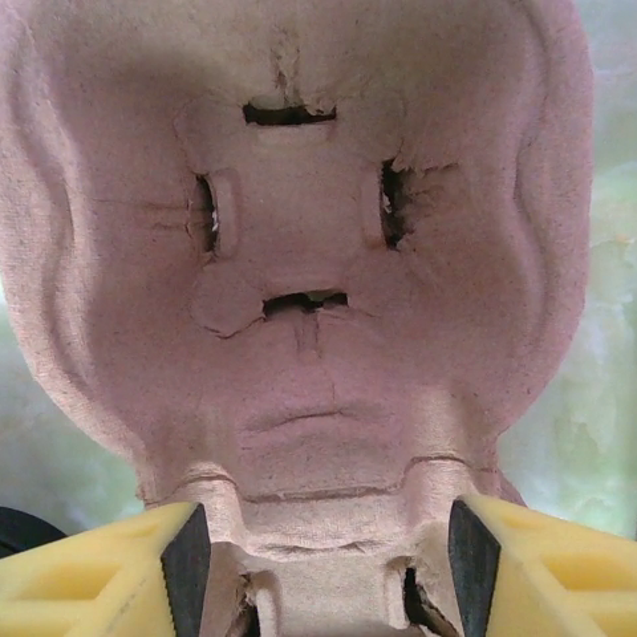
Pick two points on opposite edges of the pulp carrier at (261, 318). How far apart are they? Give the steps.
True size ≈ 10.4 cm
Endpoints: (12, 318), (577, 318)
Apparent size = 577 - 12 = 565 px
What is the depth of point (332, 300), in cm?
13.2
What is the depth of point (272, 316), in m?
0.128
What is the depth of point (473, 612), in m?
0.081
